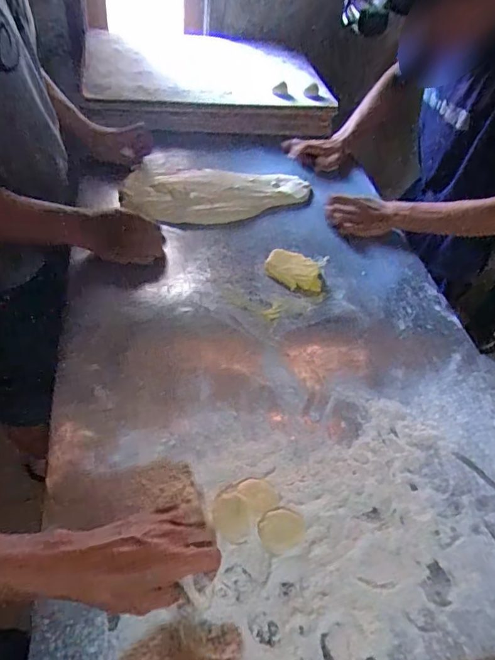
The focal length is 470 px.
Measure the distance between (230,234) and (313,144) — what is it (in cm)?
39.3

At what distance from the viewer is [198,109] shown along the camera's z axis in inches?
44.51

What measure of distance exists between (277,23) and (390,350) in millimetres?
1266

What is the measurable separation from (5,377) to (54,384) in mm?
57

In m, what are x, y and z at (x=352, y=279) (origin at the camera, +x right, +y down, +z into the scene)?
(0.185, -0.089, 0.831)

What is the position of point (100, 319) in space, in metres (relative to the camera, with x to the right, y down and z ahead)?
(-0.225, -0.017, 0.719)

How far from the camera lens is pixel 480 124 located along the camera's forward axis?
2.953 feet

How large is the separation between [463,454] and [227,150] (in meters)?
0.850

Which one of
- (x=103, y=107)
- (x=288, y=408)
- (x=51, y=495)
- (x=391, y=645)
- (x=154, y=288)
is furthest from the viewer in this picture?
(x=103, y=107)

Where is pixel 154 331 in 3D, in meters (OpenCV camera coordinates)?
(-0.140, 0.002, 0.708)

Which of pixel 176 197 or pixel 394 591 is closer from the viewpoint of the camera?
pixel 394 591

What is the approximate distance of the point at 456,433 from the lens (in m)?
0.646

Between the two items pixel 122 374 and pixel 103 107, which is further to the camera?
pixel 103 107

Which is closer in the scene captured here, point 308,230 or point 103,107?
point 308,230

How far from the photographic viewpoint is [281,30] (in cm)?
150.3

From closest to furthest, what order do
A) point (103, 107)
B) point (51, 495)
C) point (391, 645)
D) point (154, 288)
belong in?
1. point (391, 645)
2. point (51, 495)
3. point (154, 288)
4. point (103, 107)

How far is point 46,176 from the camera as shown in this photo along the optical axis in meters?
0.923

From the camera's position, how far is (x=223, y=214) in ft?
3.018

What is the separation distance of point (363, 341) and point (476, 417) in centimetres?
19.1

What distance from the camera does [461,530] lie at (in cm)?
55.6

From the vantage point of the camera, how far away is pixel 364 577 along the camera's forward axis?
504 millimetres

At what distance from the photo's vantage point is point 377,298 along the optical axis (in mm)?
803

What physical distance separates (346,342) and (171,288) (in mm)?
291
